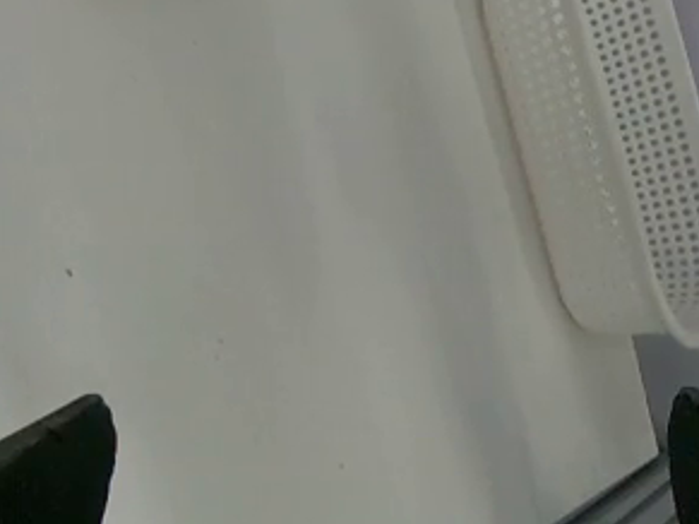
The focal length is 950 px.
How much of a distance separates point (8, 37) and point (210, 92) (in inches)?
4.26

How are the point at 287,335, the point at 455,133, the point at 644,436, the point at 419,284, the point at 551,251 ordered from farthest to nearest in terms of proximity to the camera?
the point at 644,436 > the point at 551,251 > the point at 455,133 > the point at 419,284 > the point at 287,335

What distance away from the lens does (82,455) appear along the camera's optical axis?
133mm

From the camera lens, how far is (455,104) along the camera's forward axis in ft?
2.149

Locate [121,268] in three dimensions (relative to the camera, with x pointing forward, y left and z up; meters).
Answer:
(0.403, 0.096, -0.003)

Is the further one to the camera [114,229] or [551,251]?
[551,251]

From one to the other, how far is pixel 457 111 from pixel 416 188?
0.090 meters

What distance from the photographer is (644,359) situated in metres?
0.837

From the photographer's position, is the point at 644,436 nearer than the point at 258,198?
No

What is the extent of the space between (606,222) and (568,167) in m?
0.050

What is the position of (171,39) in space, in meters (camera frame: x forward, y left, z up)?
(0.456, 0.084, 0.106)

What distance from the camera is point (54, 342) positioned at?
369 mm

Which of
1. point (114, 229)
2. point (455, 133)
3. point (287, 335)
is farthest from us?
point (455, 133)

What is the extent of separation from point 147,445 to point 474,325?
10.91 inches

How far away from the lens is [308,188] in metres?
0.512

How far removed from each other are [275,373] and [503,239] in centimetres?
26.3

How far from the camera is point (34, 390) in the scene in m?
0.358

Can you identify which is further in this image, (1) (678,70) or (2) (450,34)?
(1) (678,70)

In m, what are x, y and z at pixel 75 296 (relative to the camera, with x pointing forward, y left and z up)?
(0.382, 0.109, -0.014)

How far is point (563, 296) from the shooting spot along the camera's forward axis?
28.04 inches

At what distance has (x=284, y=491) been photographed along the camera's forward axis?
0.448 metres

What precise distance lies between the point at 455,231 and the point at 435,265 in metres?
0.036

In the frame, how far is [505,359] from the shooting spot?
635 mm
